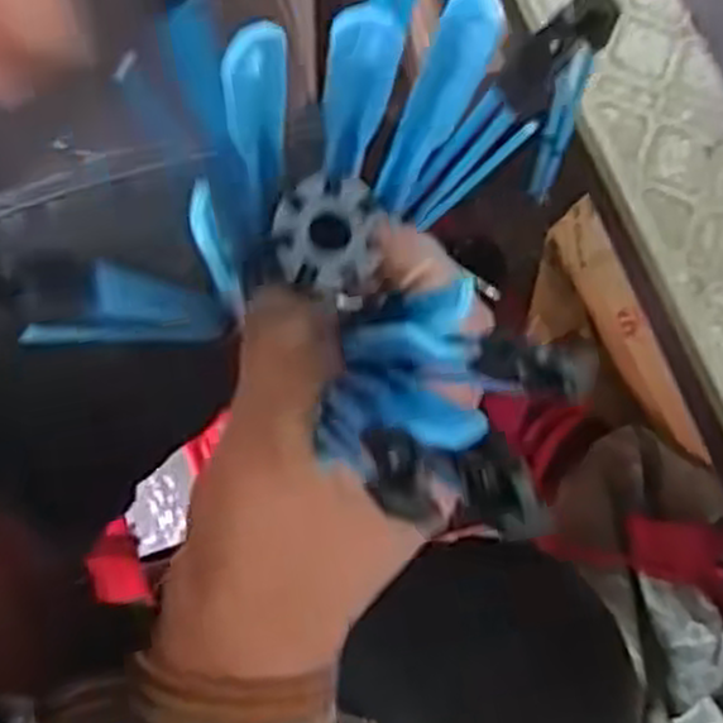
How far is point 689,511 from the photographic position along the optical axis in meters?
0.915

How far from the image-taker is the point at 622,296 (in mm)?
951

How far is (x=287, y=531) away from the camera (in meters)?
0.233

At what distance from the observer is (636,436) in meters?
0.968

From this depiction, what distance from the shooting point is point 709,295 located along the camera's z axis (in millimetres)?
277

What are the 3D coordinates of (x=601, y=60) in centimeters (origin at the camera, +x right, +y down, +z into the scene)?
(7.2, -9.0, 28.5)

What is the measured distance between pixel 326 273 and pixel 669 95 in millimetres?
149

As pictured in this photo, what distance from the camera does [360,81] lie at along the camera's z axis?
0.567ft

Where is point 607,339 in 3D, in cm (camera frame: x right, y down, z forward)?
(24.0, -2.4, 95.7)

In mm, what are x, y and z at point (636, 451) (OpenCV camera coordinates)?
(268, 85, 965)

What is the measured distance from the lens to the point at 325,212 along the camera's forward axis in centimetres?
19.1

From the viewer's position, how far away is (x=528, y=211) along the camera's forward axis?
1032 mm

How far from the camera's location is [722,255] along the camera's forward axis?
0.916 ft
